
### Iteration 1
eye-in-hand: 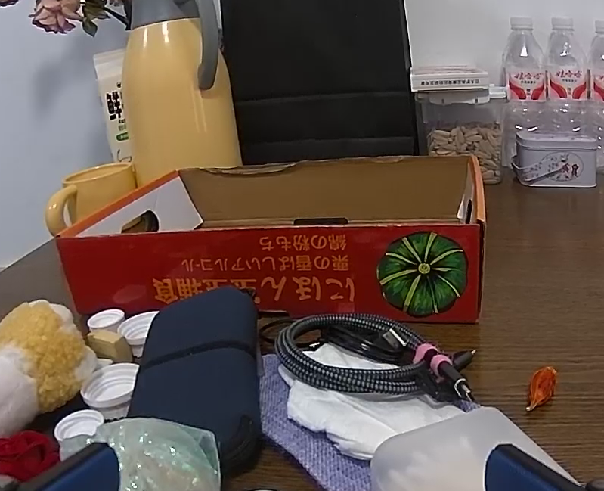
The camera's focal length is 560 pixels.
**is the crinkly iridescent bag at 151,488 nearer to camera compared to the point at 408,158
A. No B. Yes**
B

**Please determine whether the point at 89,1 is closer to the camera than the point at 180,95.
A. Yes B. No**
B

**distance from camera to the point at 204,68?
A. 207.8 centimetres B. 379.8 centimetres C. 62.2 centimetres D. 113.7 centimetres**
C


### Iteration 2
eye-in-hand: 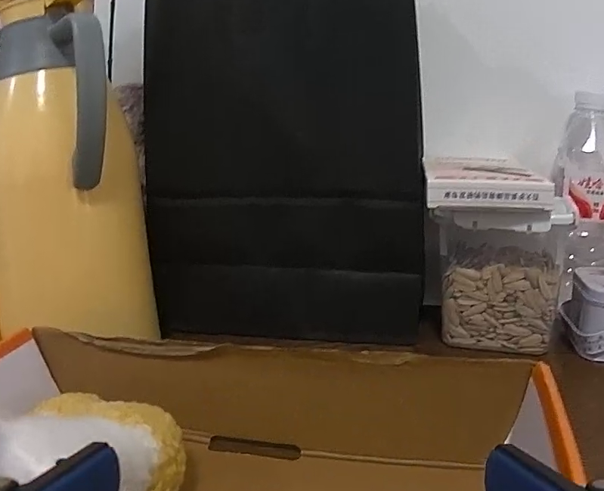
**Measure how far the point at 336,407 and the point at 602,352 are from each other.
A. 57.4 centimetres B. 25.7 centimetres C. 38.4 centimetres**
B

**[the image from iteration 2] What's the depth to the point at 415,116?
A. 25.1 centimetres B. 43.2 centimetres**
B

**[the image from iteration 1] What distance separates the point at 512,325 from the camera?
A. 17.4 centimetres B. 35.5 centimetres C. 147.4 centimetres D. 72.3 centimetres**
B


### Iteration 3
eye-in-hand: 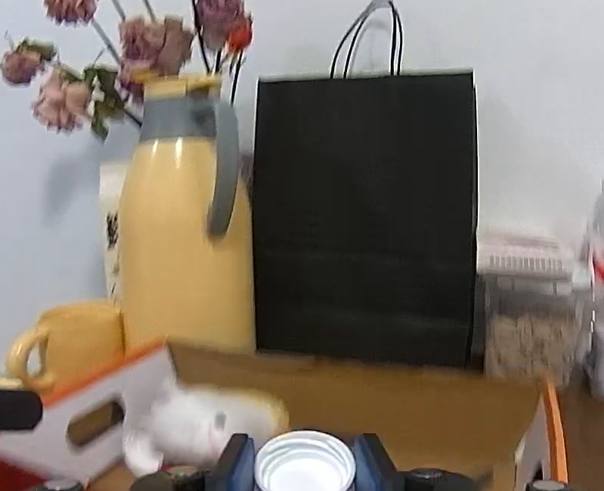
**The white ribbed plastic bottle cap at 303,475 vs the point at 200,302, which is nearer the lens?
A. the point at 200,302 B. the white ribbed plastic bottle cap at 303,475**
B

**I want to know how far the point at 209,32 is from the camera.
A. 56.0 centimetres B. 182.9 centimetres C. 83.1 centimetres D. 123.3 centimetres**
A

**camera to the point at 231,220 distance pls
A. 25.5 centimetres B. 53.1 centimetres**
B

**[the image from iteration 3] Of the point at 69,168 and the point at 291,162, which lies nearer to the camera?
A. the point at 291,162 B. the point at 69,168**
A

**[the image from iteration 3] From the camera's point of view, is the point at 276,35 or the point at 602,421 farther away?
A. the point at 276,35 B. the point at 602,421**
A


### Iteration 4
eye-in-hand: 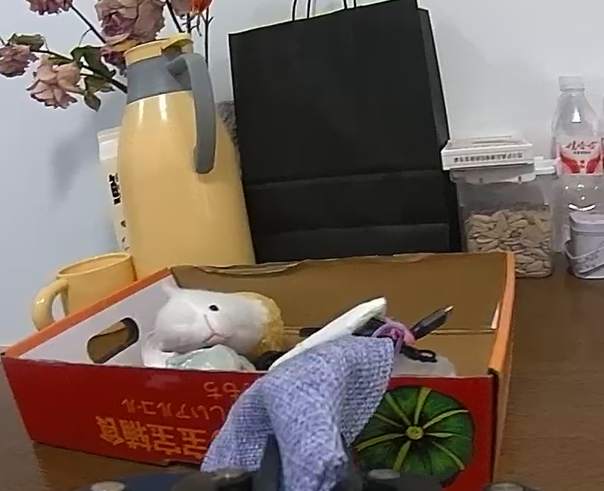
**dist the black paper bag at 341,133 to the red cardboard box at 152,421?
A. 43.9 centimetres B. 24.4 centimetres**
A

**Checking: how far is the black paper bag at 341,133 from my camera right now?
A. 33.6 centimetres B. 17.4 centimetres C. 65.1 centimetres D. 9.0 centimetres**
C


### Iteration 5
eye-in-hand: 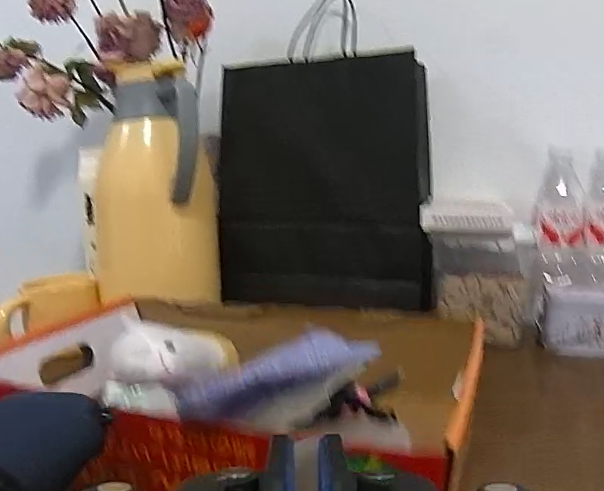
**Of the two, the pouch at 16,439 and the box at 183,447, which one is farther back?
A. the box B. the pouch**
A

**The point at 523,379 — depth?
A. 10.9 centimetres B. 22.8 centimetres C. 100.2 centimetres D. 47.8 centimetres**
D

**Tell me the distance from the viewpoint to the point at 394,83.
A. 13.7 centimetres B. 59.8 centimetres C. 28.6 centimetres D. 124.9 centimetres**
B

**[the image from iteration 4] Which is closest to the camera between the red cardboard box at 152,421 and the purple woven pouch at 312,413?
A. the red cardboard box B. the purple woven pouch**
B


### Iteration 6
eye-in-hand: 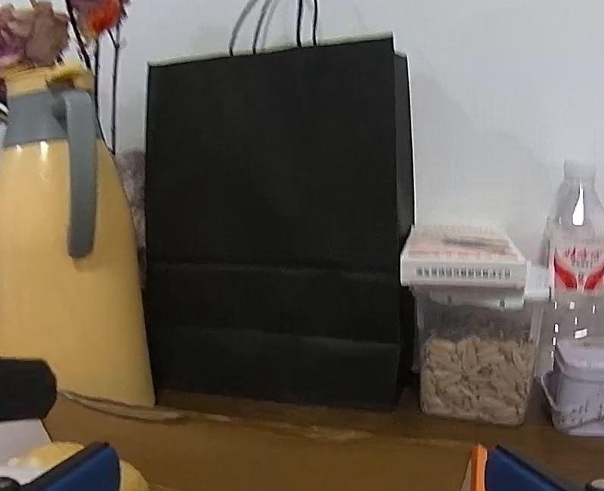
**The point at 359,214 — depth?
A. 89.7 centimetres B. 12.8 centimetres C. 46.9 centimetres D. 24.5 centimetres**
C

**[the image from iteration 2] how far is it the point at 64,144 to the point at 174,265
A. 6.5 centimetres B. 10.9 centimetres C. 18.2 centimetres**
C

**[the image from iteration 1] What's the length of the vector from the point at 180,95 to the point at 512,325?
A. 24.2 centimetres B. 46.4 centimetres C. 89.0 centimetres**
B

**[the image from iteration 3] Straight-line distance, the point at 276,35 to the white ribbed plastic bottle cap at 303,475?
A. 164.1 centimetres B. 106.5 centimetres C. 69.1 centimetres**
C

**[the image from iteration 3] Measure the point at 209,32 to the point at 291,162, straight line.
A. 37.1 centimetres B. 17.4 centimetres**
B

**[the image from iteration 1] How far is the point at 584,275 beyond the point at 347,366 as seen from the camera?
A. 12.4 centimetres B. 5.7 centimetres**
A

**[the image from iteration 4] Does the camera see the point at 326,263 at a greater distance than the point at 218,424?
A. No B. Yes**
B

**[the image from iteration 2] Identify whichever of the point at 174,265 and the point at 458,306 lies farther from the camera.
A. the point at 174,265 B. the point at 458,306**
A

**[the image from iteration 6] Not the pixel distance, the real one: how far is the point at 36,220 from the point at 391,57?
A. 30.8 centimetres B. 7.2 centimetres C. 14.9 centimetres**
A

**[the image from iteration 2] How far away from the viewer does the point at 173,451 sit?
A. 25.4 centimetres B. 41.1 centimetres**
A

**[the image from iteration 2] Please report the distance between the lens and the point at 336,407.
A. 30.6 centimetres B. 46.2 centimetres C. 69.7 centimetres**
A

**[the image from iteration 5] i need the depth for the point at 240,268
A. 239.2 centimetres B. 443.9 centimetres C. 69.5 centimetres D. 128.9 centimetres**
C

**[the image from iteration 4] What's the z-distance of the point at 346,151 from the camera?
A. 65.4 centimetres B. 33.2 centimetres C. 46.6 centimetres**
A

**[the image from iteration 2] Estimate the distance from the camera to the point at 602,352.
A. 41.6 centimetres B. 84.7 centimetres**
A

